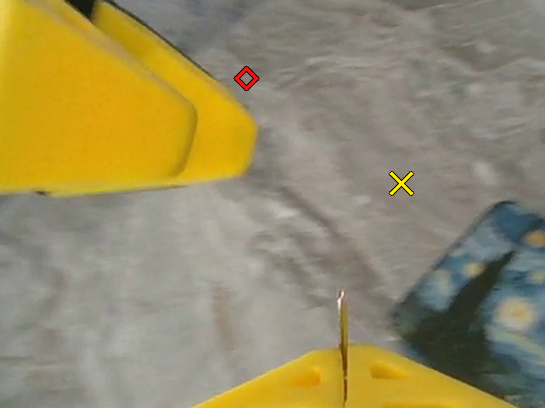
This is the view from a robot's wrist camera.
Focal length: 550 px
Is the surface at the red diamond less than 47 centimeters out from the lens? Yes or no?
No

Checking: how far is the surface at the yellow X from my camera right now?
50.3 centimeters

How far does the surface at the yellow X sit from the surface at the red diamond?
27.5 centimeters

